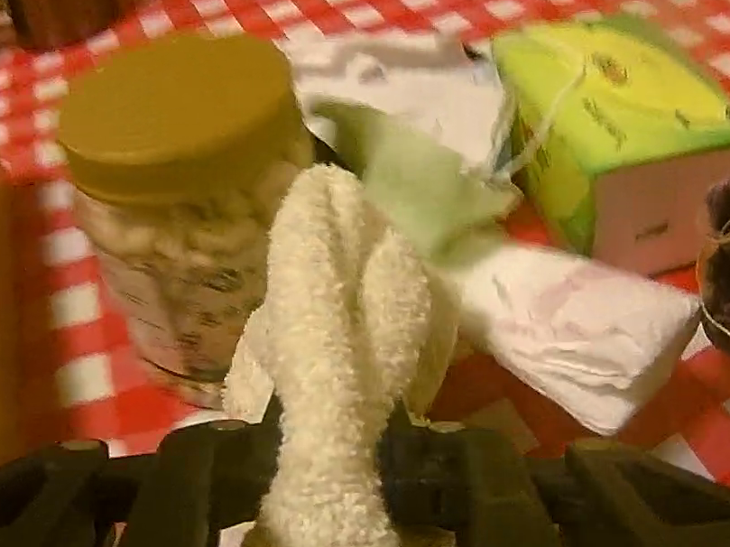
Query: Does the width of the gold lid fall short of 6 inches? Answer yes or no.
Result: yes
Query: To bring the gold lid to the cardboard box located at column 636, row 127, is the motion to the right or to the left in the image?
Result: right
